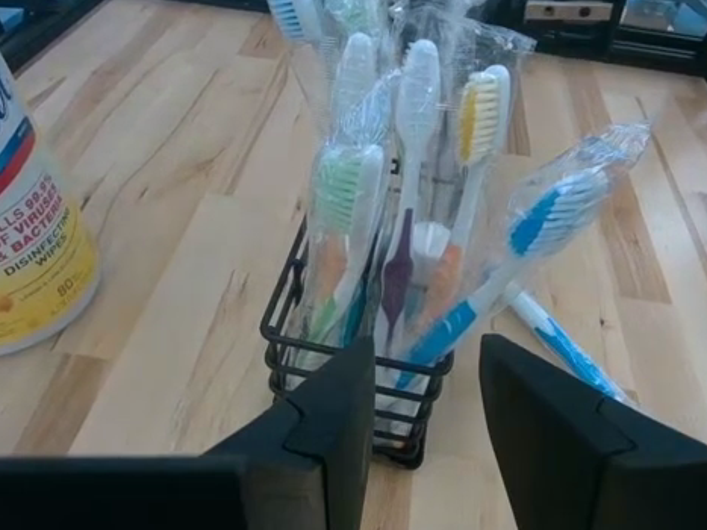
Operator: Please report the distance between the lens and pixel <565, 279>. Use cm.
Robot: around 34.4 cm
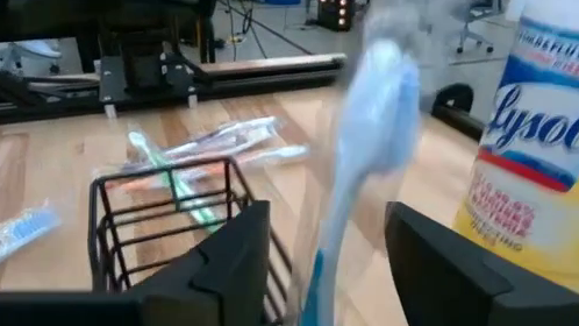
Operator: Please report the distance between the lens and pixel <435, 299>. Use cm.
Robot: around 7.6 cm
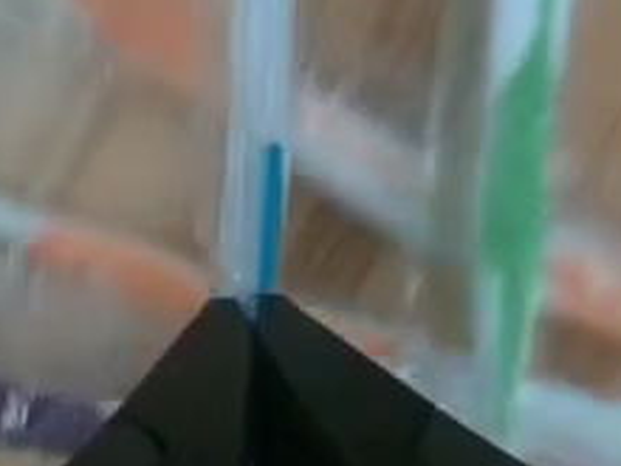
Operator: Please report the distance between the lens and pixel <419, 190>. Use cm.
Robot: around 14.9 cm
